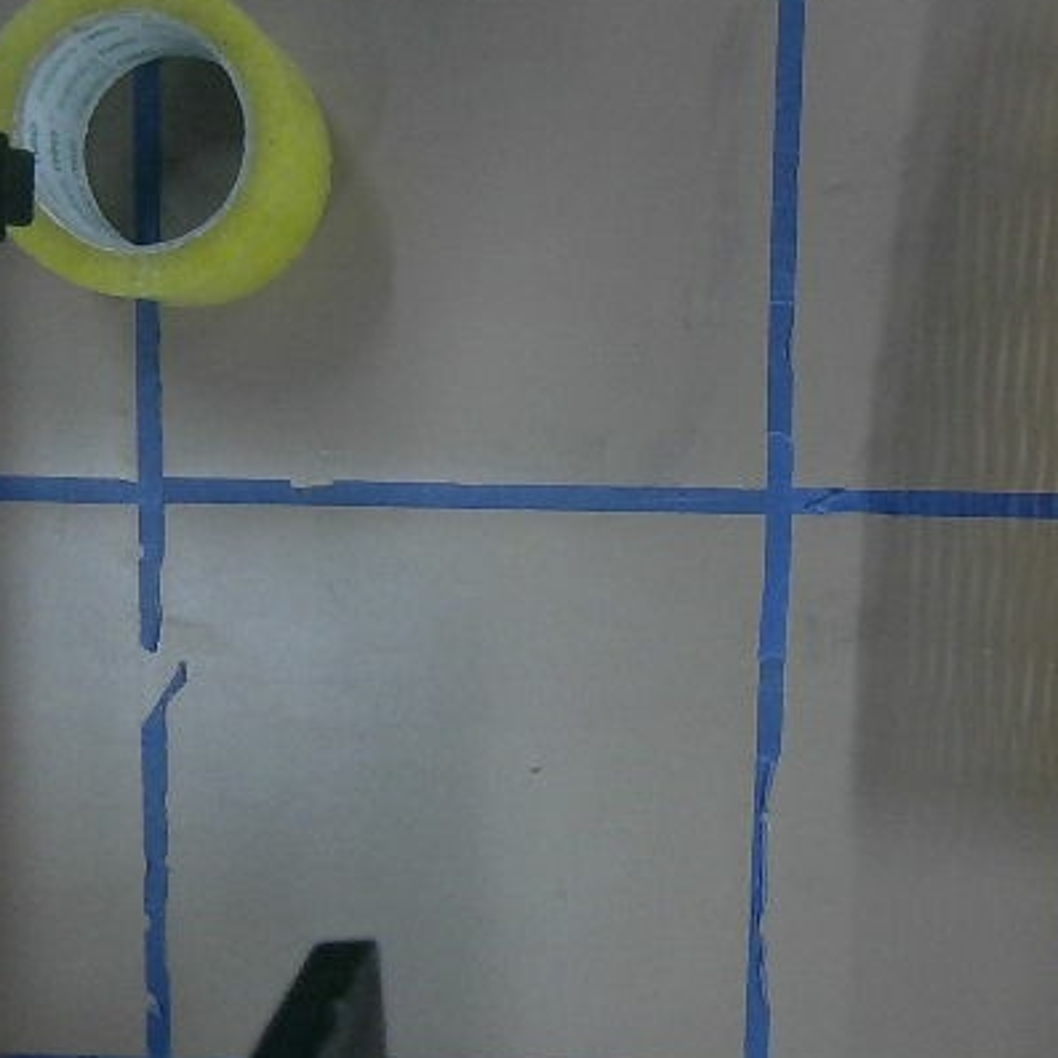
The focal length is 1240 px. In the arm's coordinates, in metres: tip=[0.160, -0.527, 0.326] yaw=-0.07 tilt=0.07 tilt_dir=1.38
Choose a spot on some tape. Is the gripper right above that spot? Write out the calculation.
Tape: pixel (99, 22)
Going straight down, the gripper lands at: (690, 637)
Gap right in the picture ≈ -0.198 m
Gap up in the picture ≈ 0.222 m
Picture right, in the arm's axes = (cos(yaw), sin(yaw)) = (cos(-0.07), sin(-0.07)) = (0.998, -0.070)
Picture up, in the arm's axes = (-sin(yaw), cos(yaw)) = (0.070, 0.998)
Move = gap right × picture right + gap up × picture up = -0.198 × (0.998, -0.070) + 0.222 × (0.070, 0.998) = (-0.182, 0.235) m
New position = tip + move = (0.160, -0.527) + (-0.182, 0.235) = (-0.022, -0.292) m
Distance to move = √((-0.182)² + 0.235²) = 0.297 m
Lined up (within 0.02 m)? 0.297 ≥ 0.02, so no
